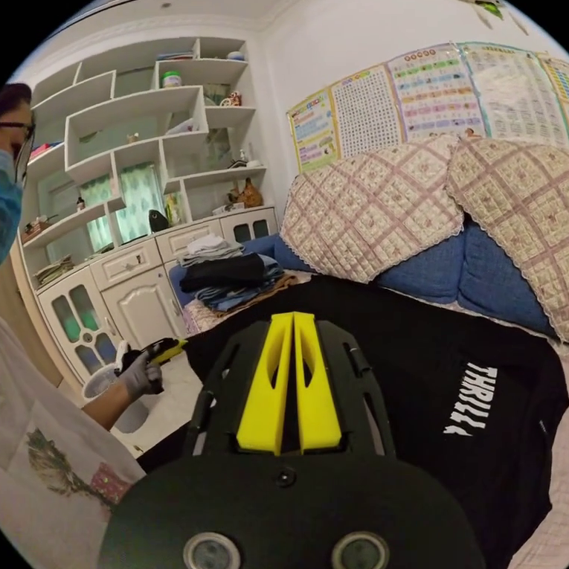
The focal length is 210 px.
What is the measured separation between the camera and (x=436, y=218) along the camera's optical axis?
0.651 meters

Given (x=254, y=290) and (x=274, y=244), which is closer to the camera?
(x=254, y=290)

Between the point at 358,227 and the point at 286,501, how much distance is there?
98.8 centimetres

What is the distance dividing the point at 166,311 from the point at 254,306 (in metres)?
1.085

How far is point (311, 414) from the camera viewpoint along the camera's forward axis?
0.197ft

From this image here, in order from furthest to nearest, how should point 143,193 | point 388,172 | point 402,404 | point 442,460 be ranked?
point 143,193 > point 388,172 > point 402,404 > point 442,460

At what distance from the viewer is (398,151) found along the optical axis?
30.06 inches

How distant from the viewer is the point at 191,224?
158.4 centimetres

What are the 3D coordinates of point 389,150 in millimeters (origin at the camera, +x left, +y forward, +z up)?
(-466, 804, 640)

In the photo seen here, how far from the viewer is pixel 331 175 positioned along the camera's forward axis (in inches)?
42.58

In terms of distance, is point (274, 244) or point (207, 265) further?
point (274, 244)

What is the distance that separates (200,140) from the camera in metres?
1.611

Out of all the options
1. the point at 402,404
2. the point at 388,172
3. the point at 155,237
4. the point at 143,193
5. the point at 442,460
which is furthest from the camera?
the point at 143,193

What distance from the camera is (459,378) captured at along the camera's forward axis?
0.344m

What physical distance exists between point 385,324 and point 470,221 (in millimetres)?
520

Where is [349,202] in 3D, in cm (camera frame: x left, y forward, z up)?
(-31.0, 96.1, 40.5)

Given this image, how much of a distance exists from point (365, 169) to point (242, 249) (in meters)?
0.899

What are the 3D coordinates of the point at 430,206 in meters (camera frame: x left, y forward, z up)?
(-0.549, 0.667, 0.322)

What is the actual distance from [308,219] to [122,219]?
1841mm

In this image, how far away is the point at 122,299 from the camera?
136.7 cm

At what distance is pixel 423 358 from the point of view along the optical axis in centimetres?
44.0

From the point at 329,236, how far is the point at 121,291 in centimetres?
154.2
